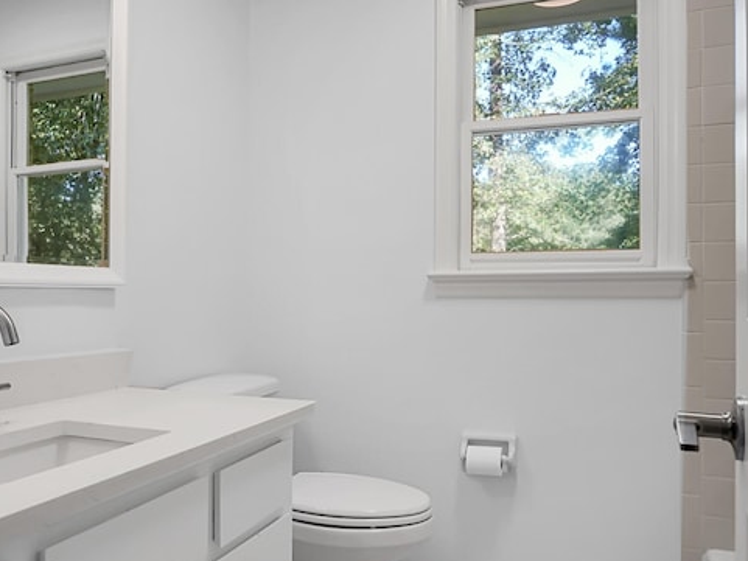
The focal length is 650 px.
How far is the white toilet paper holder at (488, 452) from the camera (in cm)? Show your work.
Edge pixels: (460, 454), (515, 454)
Real size ≈ 17.9 cm
Size in pixels = 515 - 460 = 55 px
Distance = focal length × real size / size in pixels = 650 × 17.9 / 55 = 211.5 cm
